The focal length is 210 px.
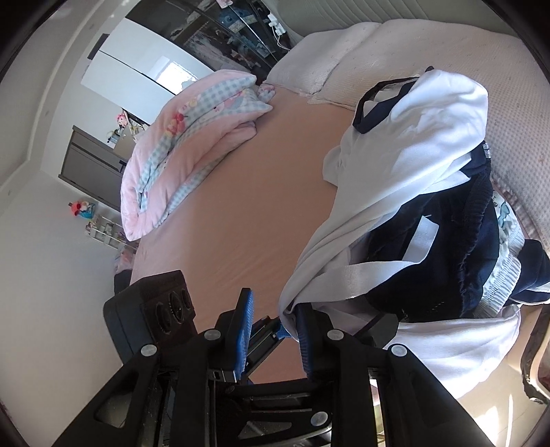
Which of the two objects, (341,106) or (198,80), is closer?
(341,106)

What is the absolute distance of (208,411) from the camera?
4.3 cm

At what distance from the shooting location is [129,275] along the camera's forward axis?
2021mm

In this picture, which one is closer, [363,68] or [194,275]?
[363,68]

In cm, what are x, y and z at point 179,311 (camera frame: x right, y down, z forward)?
(-6.5, 4.8, 12.7)

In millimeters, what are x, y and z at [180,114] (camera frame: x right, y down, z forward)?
(-365, -484, 660)

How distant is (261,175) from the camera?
1.816 ft

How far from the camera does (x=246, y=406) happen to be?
81 mm

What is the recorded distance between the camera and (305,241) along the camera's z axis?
350 mm

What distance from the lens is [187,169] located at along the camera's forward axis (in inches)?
30.62

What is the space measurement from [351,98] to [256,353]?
1.723 ft

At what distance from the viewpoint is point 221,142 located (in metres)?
0.740

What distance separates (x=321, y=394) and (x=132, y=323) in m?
0.090

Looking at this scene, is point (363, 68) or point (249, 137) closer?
point (363, 68)

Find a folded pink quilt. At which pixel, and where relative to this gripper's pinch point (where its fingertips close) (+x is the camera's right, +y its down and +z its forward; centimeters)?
(186,144), offset (-34.6, -40.3, 58.3)

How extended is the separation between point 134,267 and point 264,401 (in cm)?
157.6

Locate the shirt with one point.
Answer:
(406, 144)

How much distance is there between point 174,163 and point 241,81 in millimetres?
420

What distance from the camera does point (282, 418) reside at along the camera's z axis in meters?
0.067
